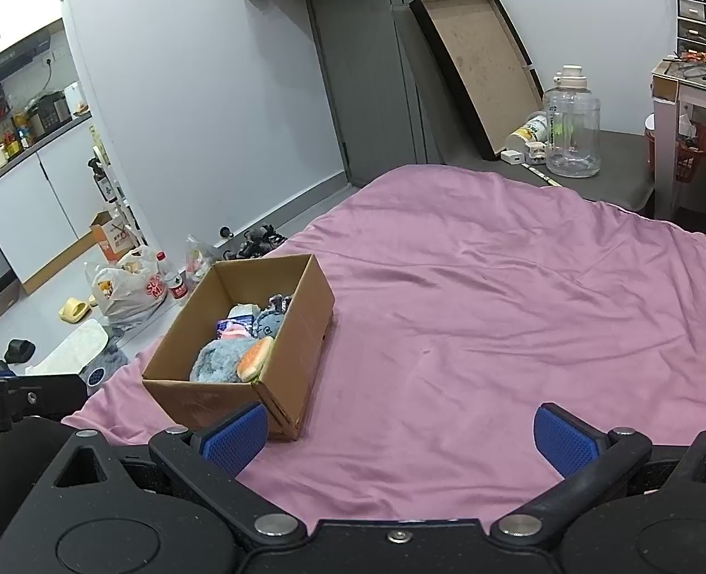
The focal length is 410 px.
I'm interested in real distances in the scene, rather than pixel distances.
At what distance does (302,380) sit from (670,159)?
2.297 feet

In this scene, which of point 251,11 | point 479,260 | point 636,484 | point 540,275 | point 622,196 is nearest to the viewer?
point 636,484

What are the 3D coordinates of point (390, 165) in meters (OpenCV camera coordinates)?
(0.151, -0.516, 1.712)

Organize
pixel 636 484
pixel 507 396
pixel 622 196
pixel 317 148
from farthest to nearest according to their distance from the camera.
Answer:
pixel 317 148
pixel 622 196
pixel 507 396
pixel 636 484

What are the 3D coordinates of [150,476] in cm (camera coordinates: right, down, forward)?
(-4.7, 4.2, 8.0)

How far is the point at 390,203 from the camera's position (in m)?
0.728

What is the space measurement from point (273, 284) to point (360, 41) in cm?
129.2

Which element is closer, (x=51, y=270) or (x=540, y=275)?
(x=540, y=275)

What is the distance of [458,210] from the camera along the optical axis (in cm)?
65.5

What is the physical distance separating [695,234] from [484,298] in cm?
35.0

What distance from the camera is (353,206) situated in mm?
751

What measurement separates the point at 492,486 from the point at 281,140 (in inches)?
64.22

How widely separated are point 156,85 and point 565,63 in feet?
4.341

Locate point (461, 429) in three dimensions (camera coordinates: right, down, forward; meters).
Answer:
(0.098, 0.130, 0.357)

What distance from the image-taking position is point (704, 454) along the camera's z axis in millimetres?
58

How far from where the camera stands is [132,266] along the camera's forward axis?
4.923 feet

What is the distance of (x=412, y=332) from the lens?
1.575 feet

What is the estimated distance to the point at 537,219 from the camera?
1.926 feet

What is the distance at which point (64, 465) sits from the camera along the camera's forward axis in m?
0.067

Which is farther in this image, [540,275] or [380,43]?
[380,43]

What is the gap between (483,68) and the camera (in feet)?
2.918

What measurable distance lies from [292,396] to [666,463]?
360 millimetres

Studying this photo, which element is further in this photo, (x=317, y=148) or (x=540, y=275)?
(x=317, y=148)
